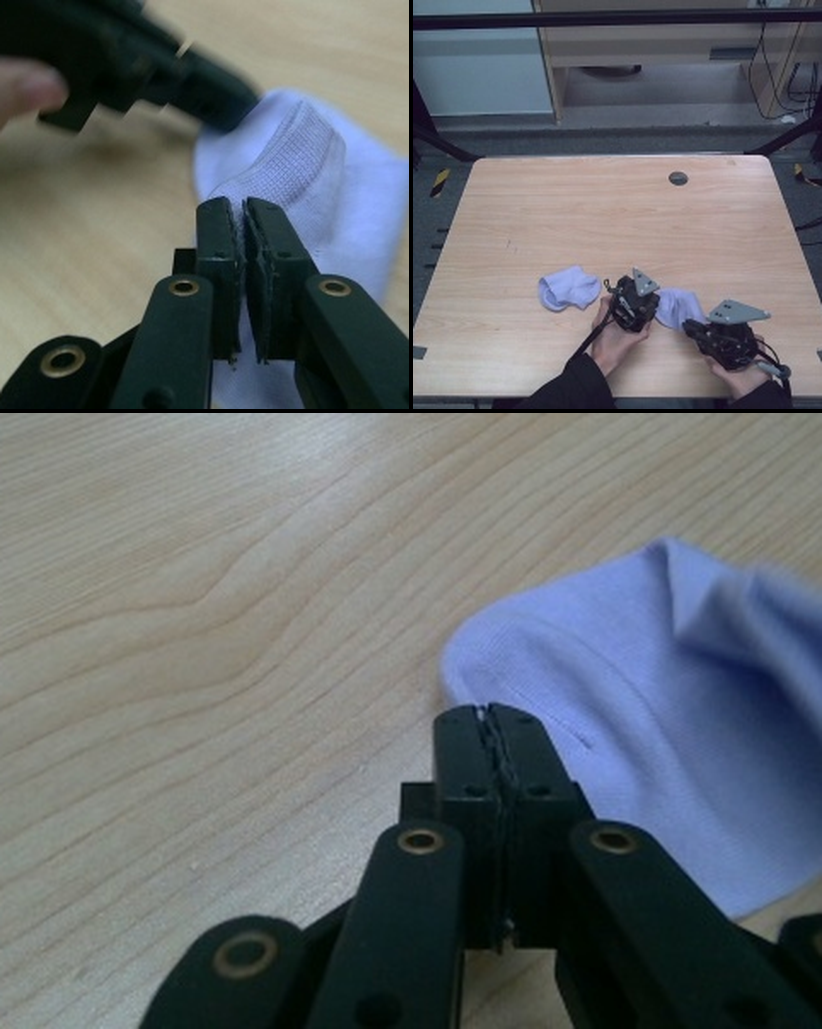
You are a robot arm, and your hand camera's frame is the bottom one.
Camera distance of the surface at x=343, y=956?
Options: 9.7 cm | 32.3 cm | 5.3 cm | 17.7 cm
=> 5.3 cm
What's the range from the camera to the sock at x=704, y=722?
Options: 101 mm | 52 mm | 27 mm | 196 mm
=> 101 mm
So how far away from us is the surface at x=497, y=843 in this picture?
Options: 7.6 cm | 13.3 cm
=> 7.6 cm
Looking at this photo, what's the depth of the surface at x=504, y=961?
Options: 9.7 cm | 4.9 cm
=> 9.7 cm
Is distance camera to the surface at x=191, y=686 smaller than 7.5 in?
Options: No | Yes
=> Yes
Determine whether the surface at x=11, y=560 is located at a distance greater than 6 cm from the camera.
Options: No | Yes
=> Yes
